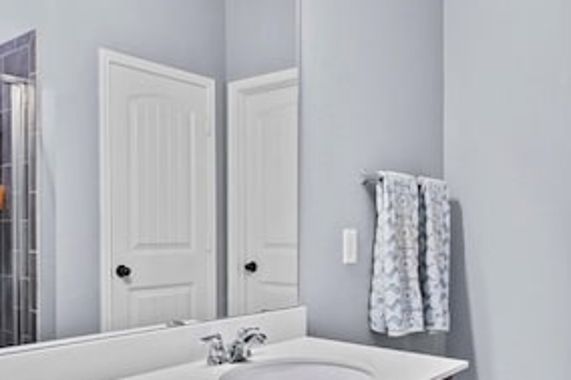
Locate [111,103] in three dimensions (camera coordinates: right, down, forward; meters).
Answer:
(-0.41, -0.20, 1.45)

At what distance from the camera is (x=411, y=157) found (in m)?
2.58

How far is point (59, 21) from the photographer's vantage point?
1358 mm

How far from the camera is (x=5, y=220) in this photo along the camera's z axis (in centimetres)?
120

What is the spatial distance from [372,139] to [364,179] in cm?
16

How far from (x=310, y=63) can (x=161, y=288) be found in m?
0.94

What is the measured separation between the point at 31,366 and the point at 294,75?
4.00 ft

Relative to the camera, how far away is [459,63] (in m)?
2.82

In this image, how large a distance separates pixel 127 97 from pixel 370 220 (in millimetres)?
1118

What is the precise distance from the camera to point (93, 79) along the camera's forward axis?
55.9 inches

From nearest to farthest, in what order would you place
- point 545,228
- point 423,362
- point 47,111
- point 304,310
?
point 47,111
point 423,362
point 304,310
point 545,228

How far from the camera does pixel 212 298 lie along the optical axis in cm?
171

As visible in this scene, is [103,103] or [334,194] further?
[334,194]

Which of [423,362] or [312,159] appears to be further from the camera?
[312,159]

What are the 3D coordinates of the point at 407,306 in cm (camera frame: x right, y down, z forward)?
(45, 44, 227)

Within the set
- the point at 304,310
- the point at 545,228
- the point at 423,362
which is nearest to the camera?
the point at 423,362

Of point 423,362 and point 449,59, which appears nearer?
point 423,362

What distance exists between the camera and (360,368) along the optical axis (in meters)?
1.56

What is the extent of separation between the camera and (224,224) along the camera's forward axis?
175 cm

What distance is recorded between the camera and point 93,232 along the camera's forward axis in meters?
1.38

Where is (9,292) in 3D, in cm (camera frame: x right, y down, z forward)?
(-56, 21, 121)

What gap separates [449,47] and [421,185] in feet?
2.49

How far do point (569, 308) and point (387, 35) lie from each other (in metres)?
1.29
